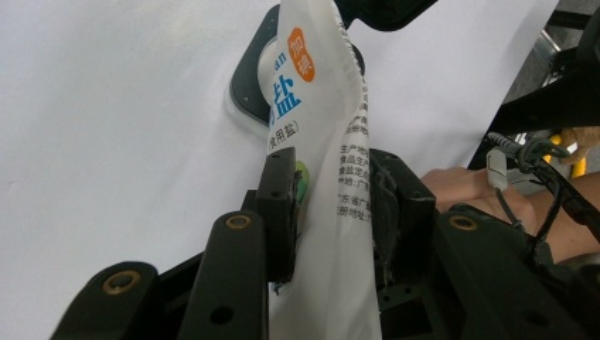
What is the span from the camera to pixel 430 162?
0.325 meters

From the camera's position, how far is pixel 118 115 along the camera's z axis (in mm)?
232

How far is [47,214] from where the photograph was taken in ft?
0.724

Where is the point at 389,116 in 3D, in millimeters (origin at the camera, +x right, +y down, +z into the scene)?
(91, -52, 306)

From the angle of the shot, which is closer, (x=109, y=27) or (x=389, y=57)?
(x=109, y=27)

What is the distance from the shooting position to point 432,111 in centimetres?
32.2

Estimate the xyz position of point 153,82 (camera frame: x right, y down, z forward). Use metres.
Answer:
(-0.113, -0.067, 0.238)

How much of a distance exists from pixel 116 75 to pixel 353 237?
231 millimetres

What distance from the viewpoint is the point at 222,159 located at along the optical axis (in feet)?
0.844

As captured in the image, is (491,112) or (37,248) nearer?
(37,248)

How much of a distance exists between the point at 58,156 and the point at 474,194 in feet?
1.007

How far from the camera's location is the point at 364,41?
29.3 cm

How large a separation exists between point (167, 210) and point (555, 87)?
472 mm

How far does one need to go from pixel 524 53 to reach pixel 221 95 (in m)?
0.355

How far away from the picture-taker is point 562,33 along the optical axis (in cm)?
113.5

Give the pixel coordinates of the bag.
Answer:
(319, 85)

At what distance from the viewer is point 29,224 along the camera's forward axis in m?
0.218
